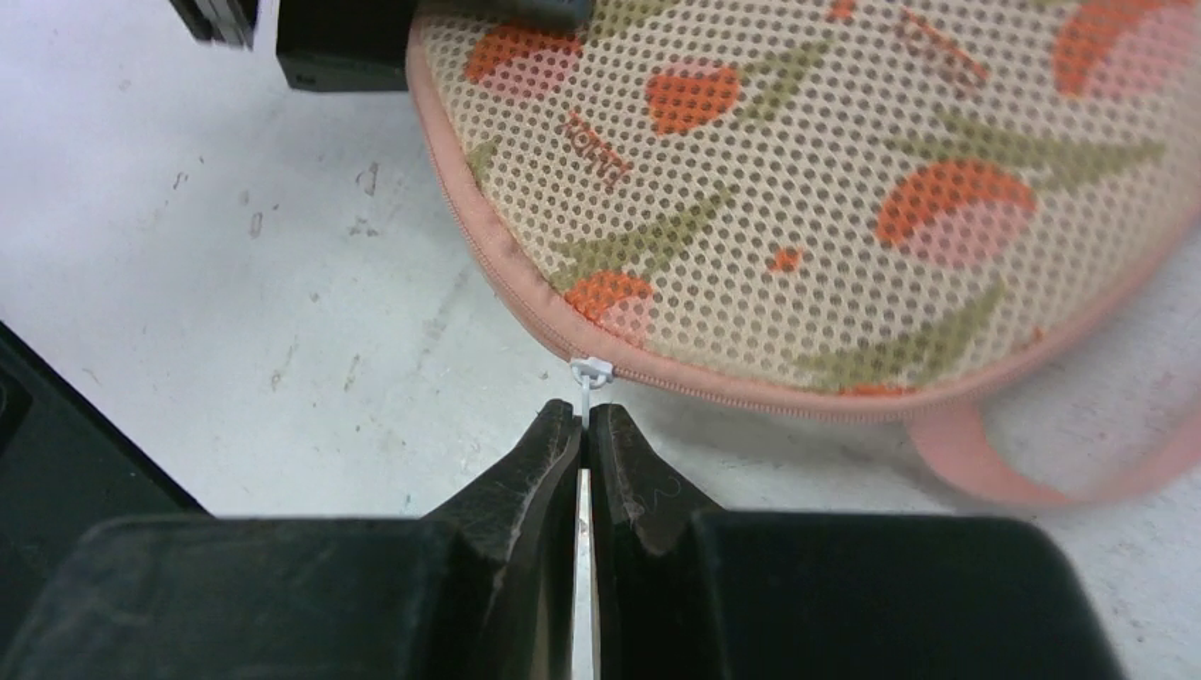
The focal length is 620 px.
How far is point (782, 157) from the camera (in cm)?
15.4
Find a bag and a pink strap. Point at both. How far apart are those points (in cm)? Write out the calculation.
Bag: pixel (815, 204), depth: about 15.2 cm
Pink strap: pixel (948, 438), depth: about 15.9 cm
Gap across the image: about 7.0 cm
Depth gap = 15.9 - 15.2 = 0.7 cm
Distance = sqrt(gap across the image^2 + depth gap^2) = sqrt(7.0^2 + 0.7^2) = 7.0 cm
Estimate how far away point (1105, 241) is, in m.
0.14
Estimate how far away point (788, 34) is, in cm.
16.0
